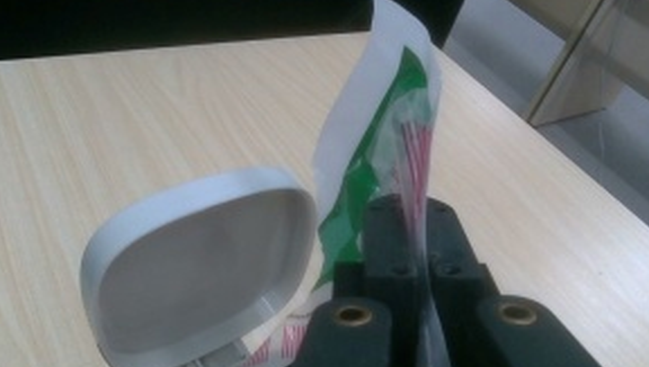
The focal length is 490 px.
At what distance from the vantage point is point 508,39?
2.169 m

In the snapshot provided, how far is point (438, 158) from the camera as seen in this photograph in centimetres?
47.7

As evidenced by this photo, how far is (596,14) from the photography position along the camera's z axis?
1.493 meters

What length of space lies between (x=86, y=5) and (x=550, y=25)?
1.457 m

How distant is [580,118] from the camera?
6.328ft

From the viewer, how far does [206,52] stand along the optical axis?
1.692 feet

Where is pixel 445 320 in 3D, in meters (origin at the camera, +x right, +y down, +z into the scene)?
(0.019, 0.022, 0.077)

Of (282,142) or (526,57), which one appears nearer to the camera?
(282,142)

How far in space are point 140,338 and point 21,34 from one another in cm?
73.2

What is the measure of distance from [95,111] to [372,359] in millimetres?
414

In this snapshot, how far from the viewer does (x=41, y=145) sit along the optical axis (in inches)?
14.89

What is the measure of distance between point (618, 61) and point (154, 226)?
1.762 m

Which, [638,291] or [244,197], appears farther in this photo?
[638,291]

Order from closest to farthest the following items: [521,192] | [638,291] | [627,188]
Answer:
[638,291]
[521,192]
[627,188]

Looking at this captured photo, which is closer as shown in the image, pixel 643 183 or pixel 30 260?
pixel 30 260

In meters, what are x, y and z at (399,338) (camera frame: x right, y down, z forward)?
(0.012, 0.025, 0.078)

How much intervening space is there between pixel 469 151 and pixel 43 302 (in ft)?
1.269

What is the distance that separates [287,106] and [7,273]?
0.268 meters

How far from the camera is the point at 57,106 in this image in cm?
41.0

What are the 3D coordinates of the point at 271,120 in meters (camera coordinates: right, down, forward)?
(-0.048, -0.058, 0.459)

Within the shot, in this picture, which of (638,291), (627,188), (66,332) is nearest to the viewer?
(66,332)

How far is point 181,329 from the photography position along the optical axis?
172 millimetres

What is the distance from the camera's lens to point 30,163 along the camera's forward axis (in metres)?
0.363
